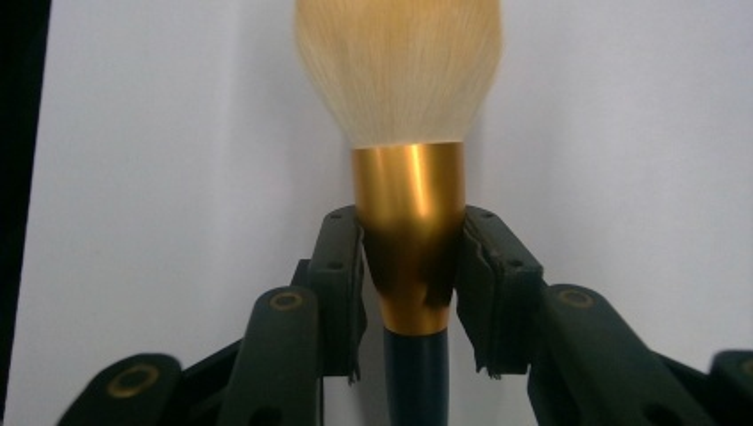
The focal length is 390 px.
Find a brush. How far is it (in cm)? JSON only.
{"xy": [400, 55], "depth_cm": 8.4}
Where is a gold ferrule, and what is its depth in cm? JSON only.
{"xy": [409, 174], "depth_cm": 8.5}
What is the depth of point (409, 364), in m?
0.093
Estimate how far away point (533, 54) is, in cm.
13.8
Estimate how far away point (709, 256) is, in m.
0.144
